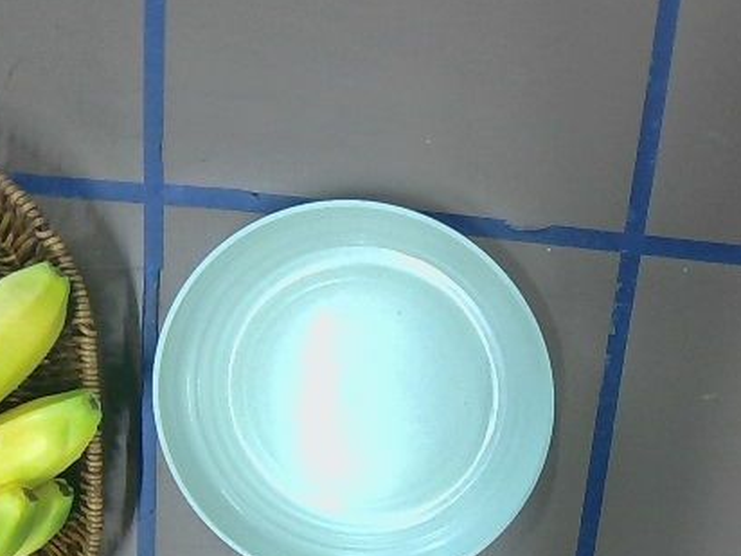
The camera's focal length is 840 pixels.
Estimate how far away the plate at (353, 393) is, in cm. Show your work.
Physical size: about 19.6 cm
Edge pixels: (153, 394), (553, 394)
Size in pixels = 553 - 153 = 400 px
Distance from the camera = focal length * physical size / size in pixels = 840 * 19.6 / 400 = 41.2 cm
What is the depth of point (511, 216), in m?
0.415
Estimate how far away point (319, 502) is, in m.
0.444
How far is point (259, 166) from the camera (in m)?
0.411
